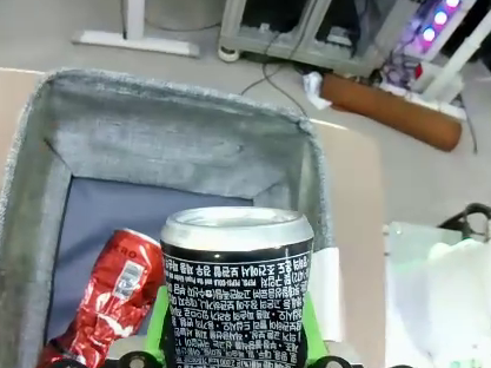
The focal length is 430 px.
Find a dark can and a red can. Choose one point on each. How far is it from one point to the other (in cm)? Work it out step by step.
Dark can: pixel (236, 262), depth ≈ 12.0 cm
Red can: pixel (126, 277), depth ≈ 29.7 cm
Offset in the image plane ≈ 7.1 cm
Depth offset = 29.7 - 12.0 = 17.7 cm
Straight-line distance = √(offset in the image plane² + depth offset²) = √(7.1² + 17.7²) = 19.1 cm
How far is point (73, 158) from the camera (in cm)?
35.3
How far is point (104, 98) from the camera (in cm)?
31.1
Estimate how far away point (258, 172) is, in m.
0.38
